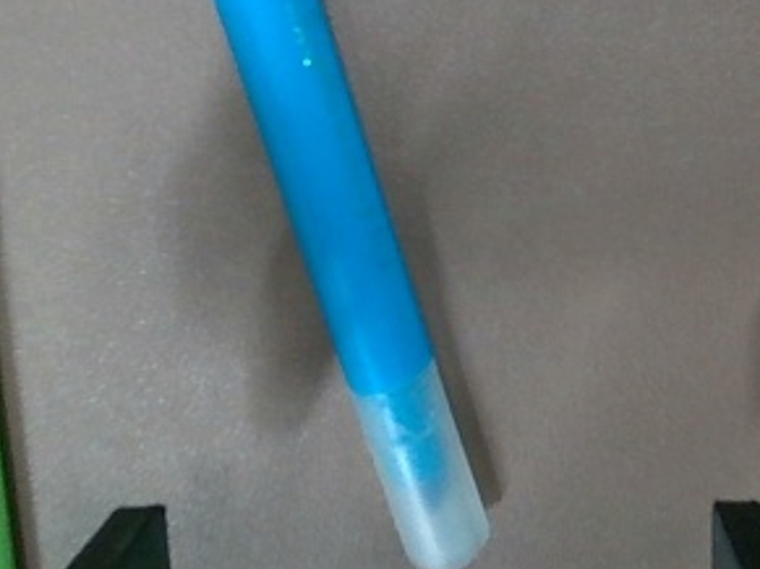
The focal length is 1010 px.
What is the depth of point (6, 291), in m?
0.17
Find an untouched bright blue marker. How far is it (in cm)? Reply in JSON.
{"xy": [304, 95], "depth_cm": 15.0}
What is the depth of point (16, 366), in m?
0.17
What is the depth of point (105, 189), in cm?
16.6
